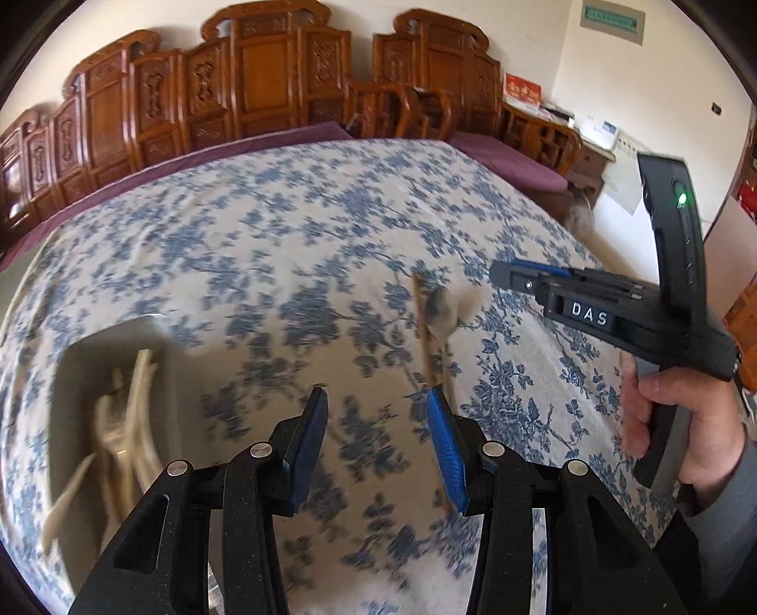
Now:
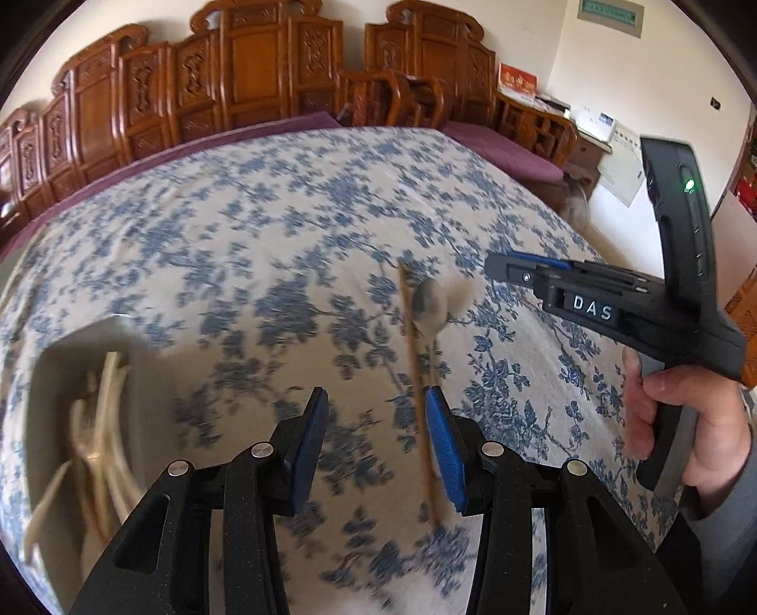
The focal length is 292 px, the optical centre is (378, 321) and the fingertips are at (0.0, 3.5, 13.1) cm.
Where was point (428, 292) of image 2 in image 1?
[440, 299]
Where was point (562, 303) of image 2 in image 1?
[562, 309]
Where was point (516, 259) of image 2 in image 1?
[519, 267]
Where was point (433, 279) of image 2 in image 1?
[444, 287]
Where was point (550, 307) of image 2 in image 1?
[551, 313]
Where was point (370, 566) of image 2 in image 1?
[388, 549]
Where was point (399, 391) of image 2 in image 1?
[414, 388]
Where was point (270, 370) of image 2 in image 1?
[296, 368]
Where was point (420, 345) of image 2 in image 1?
[433, 347]
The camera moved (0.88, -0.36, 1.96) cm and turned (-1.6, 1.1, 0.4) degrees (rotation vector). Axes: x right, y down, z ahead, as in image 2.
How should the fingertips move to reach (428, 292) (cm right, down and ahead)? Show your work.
Match in image 1: (440, 299)
Lens distortion: small
Corrected for the turn = (440, 299) rotated by (1.6, -1.1, -0.4) degrees = (434, 290)
Disparity in x = 434 − 428 = 6 px, too small to triangulate
Estimated depth ≈ 22.1 cm
Right of the camera ≈ 3.9 cm
Down from the camera ≈ -2.3 cm
Offset = (right, down, depth) − fingertips = (3.9, -2.3, 22.1) − (0.0, 3.5, 13.1) = (3.9, -5.8, 9.0) cm
Is that point where the fingertips would close? no
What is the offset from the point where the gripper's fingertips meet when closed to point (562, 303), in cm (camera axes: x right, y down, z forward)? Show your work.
Match in image 1: (562, 309)
Lens distortion: too large to triangulate
Estimated depth ≈ 12.5 cm
Right of the camera ≈ 9.3 cm
Down from the camera ≈ -0.9 cm
Offset = (right, down, depth) − fingertips = (9.3, -0.9, 12.5) − (0.0, 3.5, 13.1) = (9.3, -4.4, -0.6) cm
Is that point where the fingertips would close? no
